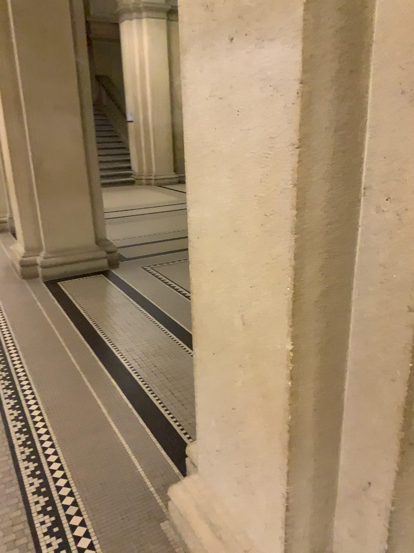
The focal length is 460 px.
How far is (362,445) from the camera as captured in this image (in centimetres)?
120

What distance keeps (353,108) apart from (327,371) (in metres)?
0.64

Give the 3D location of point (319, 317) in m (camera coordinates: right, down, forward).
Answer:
(0.27, 0.11, 1.11)

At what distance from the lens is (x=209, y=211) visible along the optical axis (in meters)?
1.32

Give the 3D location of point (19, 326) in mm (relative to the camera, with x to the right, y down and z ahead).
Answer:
(-1522, 454, 3738)

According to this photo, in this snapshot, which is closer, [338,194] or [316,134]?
[316,134]

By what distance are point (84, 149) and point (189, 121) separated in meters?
3.76

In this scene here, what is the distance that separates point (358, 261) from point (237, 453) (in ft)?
2.37

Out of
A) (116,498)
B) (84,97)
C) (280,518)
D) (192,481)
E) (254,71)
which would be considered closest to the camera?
(254,71)

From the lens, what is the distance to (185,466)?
7.10ft

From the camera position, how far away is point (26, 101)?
14.5 ft

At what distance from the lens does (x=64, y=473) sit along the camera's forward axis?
2.16 m

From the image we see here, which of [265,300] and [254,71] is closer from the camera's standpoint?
[254,71]

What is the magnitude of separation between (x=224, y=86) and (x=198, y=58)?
0.15m

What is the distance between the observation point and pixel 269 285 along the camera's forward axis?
1.11 metres

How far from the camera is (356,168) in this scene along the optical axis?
1.04m

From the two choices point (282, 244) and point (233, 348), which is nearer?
point (282, 244)

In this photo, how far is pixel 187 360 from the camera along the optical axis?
318cm

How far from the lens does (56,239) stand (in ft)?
16.3

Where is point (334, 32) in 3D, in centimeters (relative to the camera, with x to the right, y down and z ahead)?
(25, -47, 91)

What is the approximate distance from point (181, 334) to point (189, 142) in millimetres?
2353

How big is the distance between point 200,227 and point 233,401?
0.54 m

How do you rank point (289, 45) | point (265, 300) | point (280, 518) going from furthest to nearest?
point (280, 518)
point (265, 300)
point (289, 45)
